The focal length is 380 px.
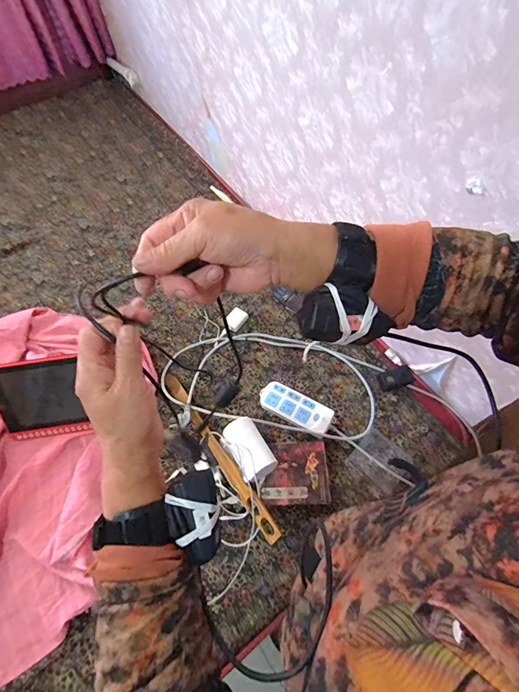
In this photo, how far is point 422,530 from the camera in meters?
0.276

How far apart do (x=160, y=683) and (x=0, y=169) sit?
5.630ft

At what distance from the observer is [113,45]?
62.54 inches

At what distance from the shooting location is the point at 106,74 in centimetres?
164.5

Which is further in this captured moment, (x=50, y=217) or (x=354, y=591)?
(x=50, y=217)

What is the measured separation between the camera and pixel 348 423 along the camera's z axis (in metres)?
0.940

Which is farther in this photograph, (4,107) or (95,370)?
(4,107)

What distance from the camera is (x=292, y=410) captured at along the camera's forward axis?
0.935 meters

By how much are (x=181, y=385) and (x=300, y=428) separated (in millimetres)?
324

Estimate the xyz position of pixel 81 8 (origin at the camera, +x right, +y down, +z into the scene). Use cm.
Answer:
(-68.1, -129.4, 148.3)

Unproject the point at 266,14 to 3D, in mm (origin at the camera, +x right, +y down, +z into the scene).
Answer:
(15, -682, 779)

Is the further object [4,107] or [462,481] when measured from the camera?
[4,107]

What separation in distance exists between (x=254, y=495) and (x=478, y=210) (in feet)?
2.253

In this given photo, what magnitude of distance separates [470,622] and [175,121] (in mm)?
1695

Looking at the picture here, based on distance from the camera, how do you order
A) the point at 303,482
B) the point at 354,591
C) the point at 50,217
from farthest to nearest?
1. the point at 50,217
2. the point at 303,482
3. the point at 354,591

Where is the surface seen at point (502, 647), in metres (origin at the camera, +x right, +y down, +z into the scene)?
(0.113, 0.139, 0.171)

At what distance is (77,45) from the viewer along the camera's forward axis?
1.548 meters

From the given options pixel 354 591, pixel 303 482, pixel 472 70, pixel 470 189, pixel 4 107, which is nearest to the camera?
pixel 354 591

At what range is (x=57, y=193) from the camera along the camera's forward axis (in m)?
1.375

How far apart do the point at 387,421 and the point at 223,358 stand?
1.494ft

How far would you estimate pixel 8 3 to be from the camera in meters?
1.398

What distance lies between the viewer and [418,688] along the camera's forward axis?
195 mm

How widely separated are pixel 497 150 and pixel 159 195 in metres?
1.086
